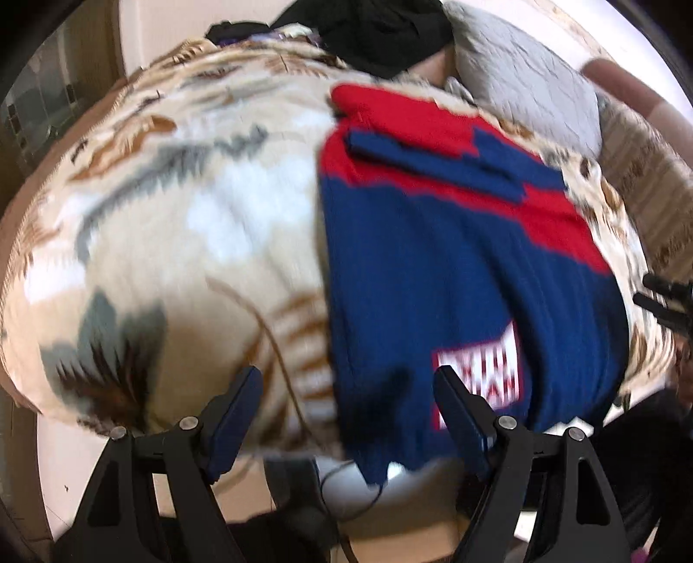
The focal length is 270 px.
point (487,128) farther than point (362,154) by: 13 cm
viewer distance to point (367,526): 40 cm
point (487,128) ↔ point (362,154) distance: 31 cm
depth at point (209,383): 12 cm
